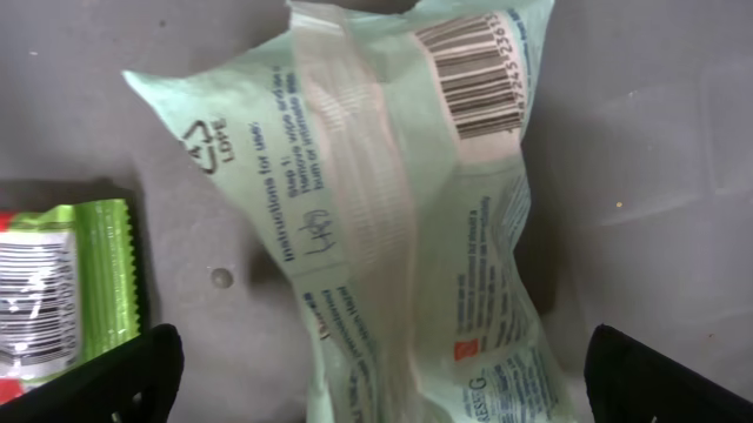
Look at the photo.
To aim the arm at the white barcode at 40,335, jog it 0.087 m left and 0.000 m up.
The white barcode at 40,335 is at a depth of 0.098 m.
